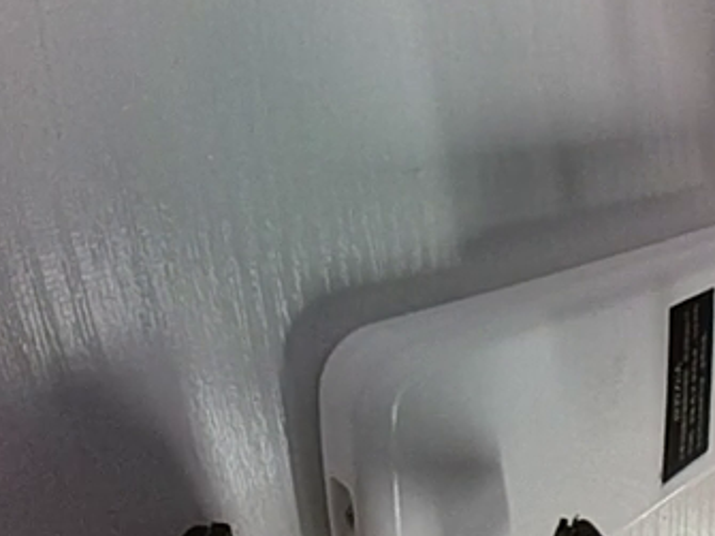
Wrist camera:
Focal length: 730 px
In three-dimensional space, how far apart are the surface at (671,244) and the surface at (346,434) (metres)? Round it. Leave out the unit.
0.08
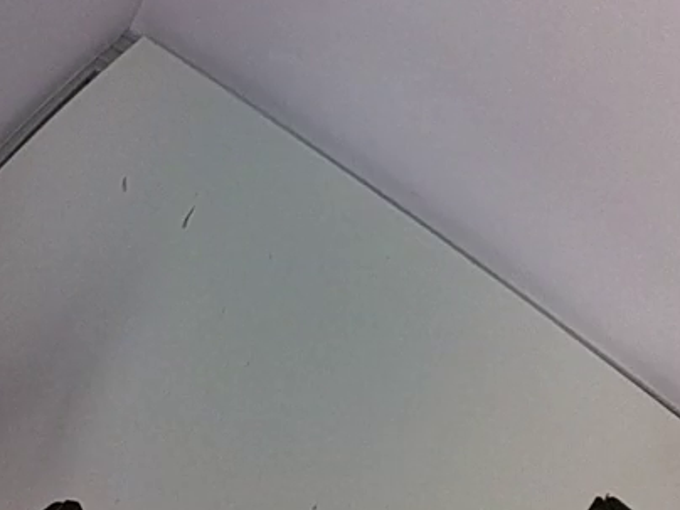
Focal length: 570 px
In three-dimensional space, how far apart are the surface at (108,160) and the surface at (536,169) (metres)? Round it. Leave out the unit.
0.45
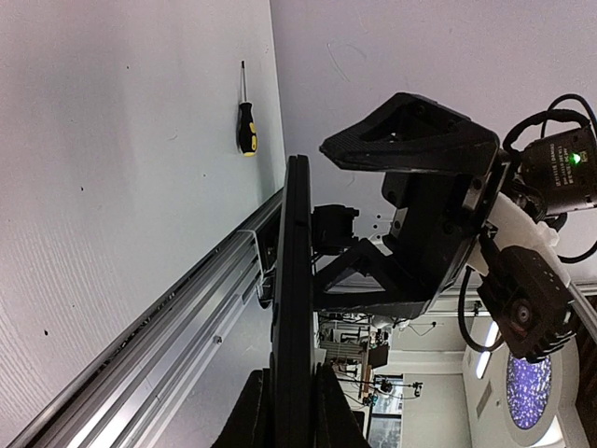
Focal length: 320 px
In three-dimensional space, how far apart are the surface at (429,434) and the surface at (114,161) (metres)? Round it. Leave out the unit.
5.95
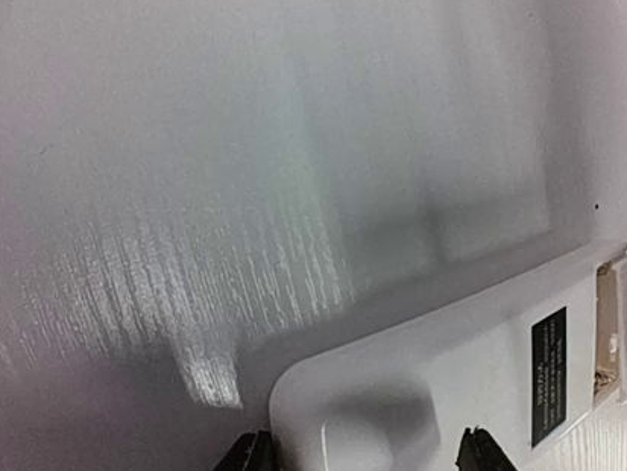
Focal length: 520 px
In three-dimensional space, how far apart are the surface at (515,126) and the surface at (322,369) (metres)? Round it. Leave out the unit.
0.09
